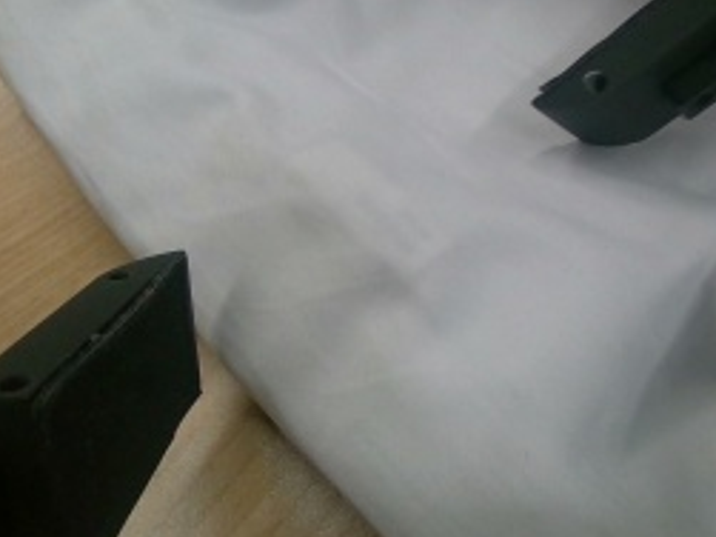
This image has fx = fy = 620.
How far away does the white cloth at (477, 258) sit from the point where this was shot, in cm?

10.2 centimetres

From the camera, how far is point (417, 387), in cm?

9.1 centimetres

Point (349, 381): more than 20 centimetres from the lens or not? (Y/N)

N

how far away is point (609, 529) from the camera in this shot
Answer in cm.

8.0 centimetres

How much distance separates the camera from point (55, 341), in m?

0.069 metres

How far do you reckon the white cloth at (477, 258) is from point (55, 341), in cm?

6.2 centimetres

